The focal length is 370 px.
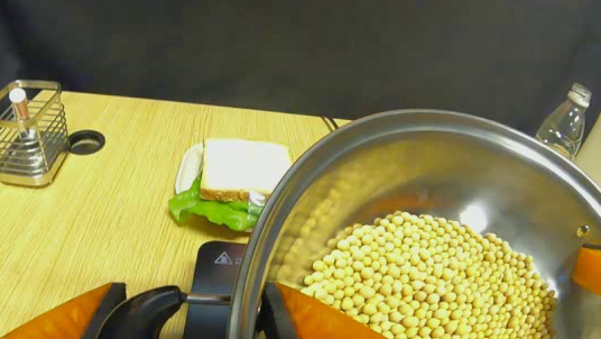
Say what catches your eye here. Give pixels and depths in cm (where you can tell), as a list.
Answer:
- wire utensil holder (24, 133)
- plate (190, 168): 37.4 cm
- steel pot (452, 170): 24.1 cm
- black induction cooktop (215, 275): 24.7 cm

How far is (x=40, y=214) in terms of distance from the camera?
0.889 ft

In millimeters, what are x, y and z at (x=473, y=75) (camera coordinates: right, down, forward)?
(350, -181, 609)

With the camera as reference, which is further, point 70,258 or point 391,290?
point 70,258

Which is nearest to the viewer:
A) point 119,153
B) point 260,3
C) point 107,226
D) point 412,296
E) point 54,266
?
point 412,296

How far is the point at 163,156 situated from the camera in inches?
15.48

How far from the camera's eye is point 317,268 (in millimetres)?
197

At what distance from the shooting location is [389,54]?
0.562m

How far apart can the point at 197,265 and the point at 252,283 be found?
0.146 metres

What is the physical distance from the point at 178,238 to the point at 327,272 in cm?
17.0

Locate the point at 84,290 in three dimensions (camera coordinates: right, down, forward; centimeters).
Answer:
(-16.2, 11.8, 23.2)

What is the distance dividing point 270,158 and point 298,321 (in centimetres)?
29.1

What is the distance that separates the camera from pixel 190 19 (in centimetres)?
47.4

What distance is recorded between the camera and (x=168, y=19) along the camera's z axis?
469 mm

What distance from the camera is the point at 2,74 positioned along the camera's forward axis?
446 millimetres

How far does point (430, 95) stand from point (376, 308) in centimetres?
54.4

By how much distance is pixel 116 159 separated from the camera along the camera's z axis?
14.39 inches

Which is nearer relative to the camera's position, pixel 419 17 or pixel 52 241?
pixel 52 241
